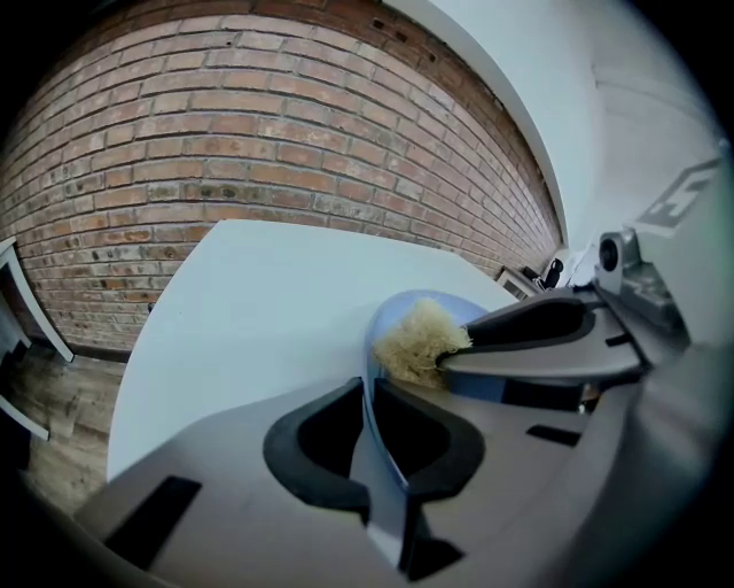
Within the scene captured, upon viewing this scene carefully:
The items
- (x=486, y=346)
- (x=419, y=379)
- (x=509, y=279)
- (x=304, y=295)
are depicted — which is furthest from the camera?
(x=509, y=279)

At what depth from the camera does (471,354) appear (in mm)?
83

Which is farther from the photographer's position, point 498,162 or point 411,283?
point 498,162

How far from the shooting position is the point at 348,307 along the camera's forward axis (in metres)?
0.204

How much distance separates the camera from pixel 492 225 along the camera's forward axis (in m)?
0.845

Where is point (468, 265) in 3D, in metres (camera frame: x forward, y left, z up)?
(0.607, -0.392, 0.112)

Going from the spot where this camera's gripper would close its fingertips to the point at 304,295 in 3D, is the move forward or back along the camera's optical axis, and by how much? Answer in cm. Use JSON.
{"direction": "forward", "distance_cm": 8.4}

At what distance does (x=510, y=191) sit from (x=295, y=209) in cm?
111.5

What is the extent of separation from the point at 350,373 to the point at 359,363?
1.4 centimetres

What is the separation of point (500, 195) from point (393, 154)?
0.698 meters

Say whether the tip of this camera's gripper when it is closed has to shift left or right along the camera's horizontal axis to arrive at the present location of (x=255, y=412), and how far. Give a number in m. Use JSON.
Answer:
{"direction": "left", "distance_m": 0.079}

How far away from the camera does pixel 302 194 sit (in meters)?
0.440

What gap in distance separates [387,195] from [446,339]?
570 millimetres

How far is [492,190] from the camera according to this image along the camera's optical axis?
681 millimetres

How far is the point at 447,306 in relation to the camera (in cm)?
22.4

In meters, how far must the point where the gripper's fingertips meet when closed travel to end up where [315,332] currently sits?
0.076

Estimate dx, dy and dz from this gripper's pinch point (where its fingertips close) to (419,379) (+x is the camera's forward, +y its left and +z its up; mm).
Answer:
(-5, -27, -2)

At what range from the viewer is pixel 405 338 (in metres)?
0.104

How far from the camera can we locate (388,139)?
418mm

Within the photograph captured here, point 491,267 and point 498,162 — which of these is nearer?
point 498,162

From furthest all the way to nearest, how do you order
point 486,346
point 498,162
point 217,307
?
point 498,162, point 217,307, point 486,346

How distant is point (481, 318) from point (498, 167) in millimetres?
969

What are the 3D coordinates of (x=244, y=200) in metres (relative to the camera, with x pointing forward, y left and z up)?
(0.385, 0.332, 0.259)

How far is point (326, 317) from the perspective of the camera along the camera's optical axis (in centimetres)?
17.8

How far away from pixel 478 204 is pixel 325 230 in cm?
77.3

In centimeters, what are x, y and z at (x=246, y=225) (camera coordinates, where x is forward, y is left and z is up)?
(30.4, 24.8, 14.3)

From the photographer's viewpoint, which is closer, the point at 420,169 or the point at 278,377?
the point at 278,377
